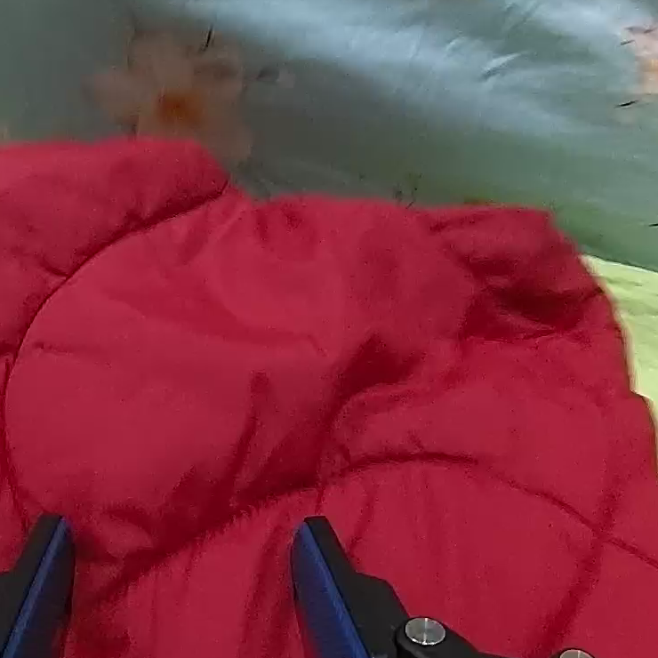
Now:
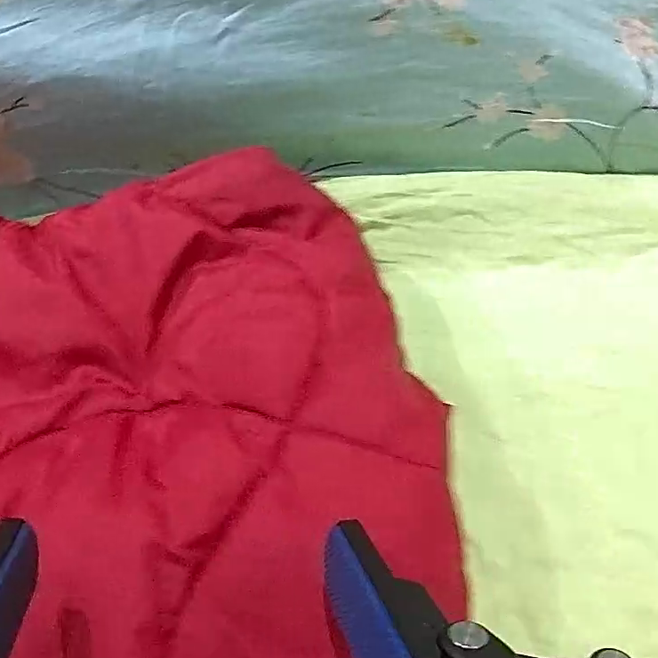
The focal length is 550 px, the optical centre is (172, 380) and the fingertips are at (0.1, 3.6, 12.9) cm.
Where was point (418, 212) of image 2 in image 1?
[622, 302]
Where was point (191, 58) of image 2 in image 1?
[457, 87]
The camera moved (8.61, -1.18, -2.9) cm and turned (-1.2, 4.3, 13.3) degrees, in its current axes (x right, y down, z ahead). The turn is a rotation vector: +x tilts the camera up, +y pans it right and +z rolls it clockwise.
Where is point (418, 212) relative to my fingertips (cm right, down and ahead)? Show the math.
Same point in image 1: (622, 302)
Lens distortion: too large to triangulate
Depth by eye ≈ 29.4 cm
Right of the camera ≈ 14.7 cm
Down from the camera ≈ -10.0 cm
From the fingertips = (right, down, depth) - fingertips = (14.7, -10.0, 29.4) - (0.1, 3.6, 12.9) = (14.6, -13.6, 16.5) cm
Between the fingers? no
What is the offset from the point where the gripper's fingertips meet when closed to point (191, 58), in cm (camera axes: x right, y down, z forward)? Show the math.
Same point in image 1: (457, 87)
Lens distortion: too large to triangulate
Depth by eye ≈ 27.7 cm
Right of the camera ≈ 1.1 cm
Down from the camera ≈ -18.5 cm
From the fingertips = (right, down, depth) - fingertips = (1.1, -18.5, 27.7) - (0.1, 3.6, 12.9) = (1.0, -22.1, 14.8) cm
Between the fingers? no
